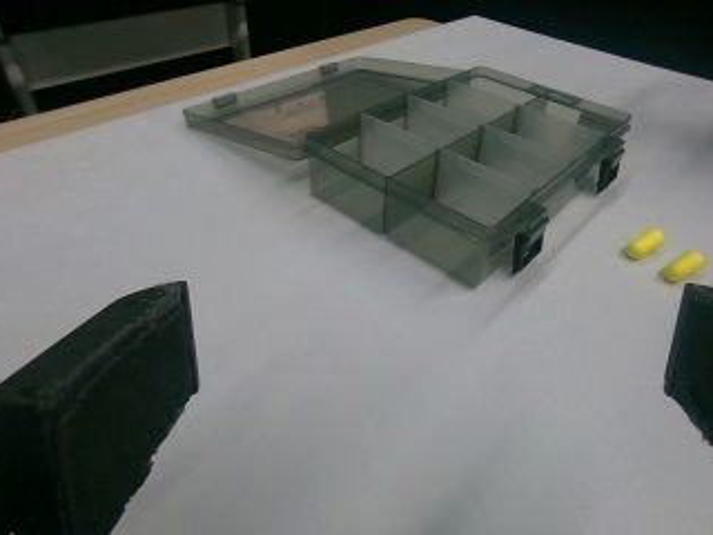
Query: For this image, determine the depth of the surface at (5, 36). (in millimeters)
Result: Roughly 1372 mm.
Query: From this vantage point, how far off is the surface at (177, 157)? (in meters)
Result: Looks like 0.344 m.
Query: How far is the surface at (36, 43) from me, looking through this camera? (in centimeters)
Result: Roughly 149.5 cm.
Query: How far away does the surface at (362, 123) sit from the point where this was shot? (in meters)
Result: Estimated at 0.314 m.
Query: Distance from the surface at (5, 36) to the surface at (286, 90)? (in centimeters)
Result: Straight line: 137.7 cm.
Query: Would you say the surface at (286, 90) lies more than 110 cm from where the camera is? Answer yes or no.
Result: No
